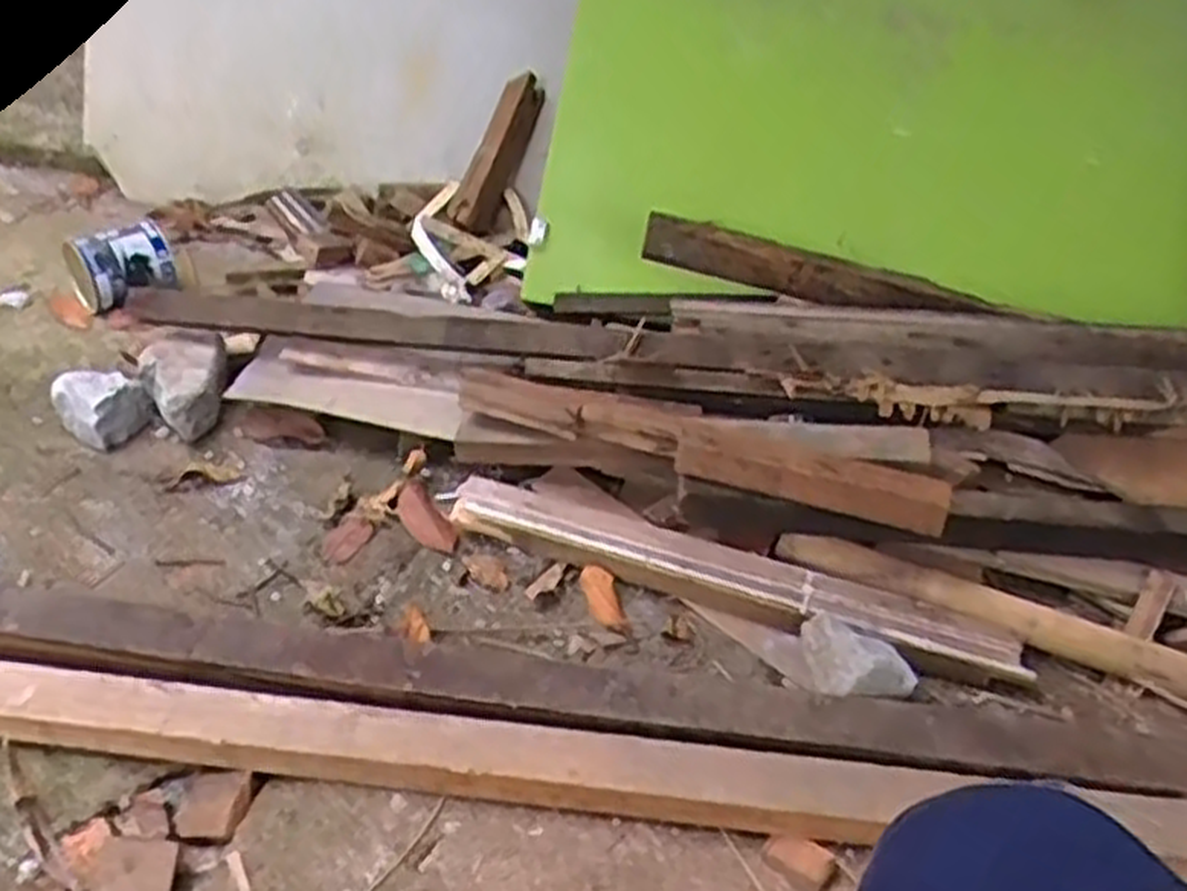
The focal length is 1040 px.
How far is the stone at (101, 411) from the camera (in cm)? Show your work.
Opposite edges: (53, 407), (153, 407)
Actual size ≈ 12.6 cm
Size in the image = 153 - 53 = 100 px
Distance = focal length × actual size / size in the image = 1040 × 12.6 / 100 = 131.0 cm
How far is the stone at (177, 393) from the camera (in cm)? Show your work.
Opposite edges: (187, 330), (187, 443)
Actual size ≈ 14.9 cm
Size in the image = 443 - 330 = 113 px
Distance = focal length × actual size / size in the image = 1040 × 14.9 / 113 = 137.1 cm
